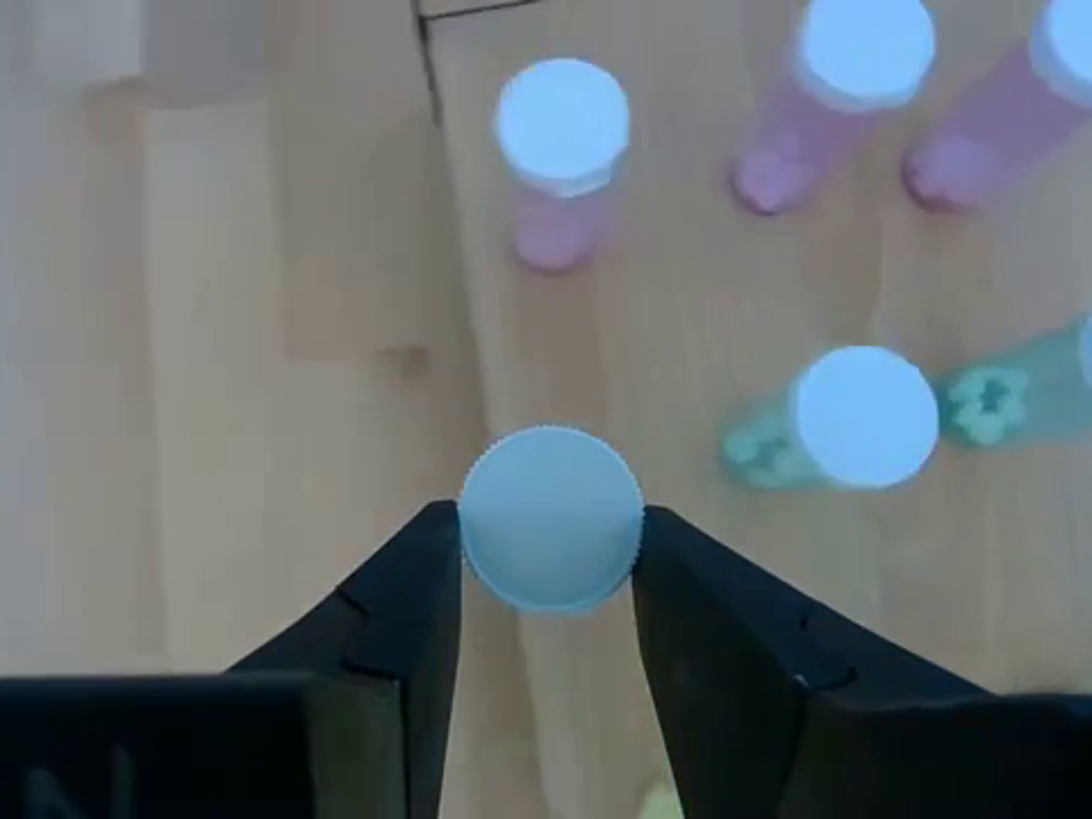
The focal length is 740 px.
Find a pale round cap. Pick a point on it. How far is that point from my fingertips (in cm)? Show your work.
Where the fingertips would meet: at (557, 544), depth ~ 11.0 cm
Pale round cap: at (551, 503), depth ~ 10.4 cm
Forward = object depth - fingertip depth = 10.4 - 11.0 = -0.6 cm
Right of the fingertips ~ -0.1 cm
Down from the fingertips ~ -0.7 cm
Distance = sqrt(forward**2 + right**2 + down**2) = sqrt((-0.6)**2 + (-0.1)**2 + (-0.7)**2) = 0.9 cm
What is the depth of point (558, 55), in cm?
21.6
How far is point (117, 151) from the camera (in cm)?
26.8
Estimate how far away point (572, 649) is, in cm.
19.2
